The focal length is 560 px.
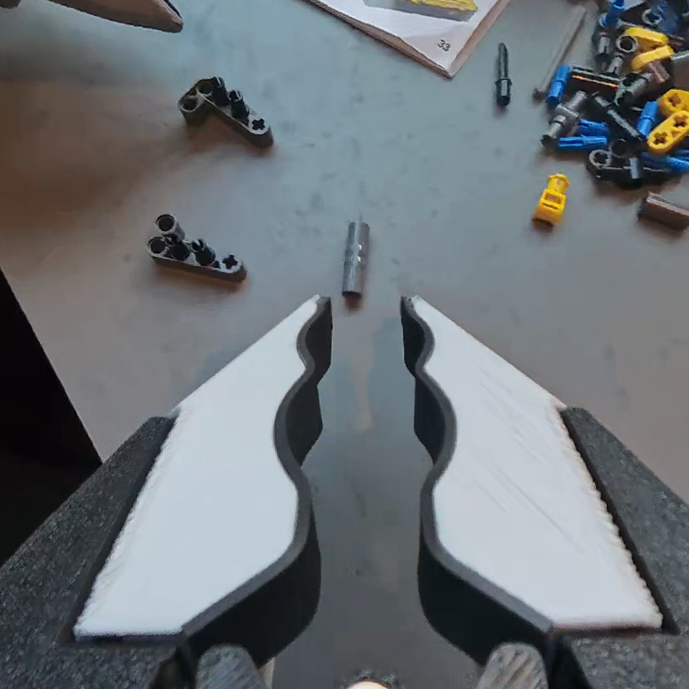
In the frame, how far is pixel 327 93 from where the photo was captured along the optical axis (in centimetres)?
20.2

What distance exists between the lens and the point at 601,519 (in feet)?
0.243

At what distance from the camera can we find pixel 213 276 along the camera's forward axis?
7.26 inches

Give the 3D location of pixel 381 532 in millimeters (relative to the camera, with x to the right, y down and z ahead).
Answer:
(12, 55, 161)

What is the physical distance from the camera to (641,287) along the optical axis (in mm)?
176

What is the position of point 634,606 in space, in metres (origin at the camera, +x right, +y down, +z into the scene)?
(0.035, 0.031, 0.063)

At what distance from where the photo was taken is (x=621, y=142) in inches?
7.32

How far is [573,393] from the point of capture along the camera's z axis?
168 millimetres

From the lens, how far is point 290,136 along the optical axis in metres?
0.198

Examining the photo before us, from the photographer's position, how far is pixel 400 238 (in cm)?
18.5

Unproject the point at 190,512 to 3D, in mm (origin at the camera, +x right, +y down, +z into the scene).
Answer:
(-21, 23, 77)

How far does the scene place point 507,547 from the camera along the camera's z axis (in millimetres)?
71
